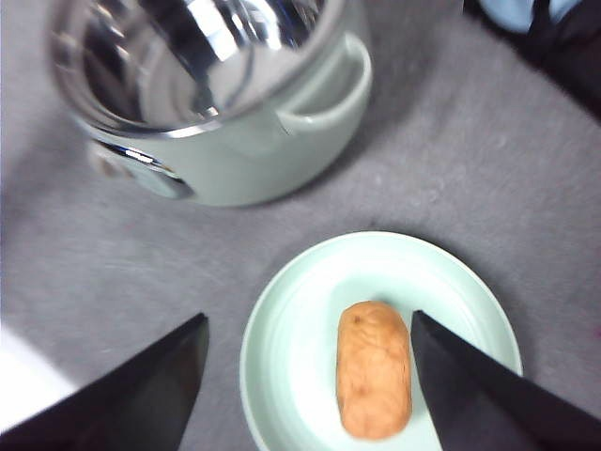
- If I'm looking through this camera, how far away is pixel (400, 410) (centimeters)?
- 27.3 cm.
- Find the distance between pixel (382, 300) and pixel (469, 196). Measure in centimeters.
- 11.4 cm.
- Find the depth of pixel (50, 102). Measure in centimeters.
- 51.3 cm.
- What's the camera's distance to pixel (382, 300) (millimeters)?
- 336 mm.
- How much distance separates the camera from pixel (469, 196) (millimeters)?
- 357 mm.
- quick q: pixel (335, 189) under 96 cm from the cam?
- Yes.
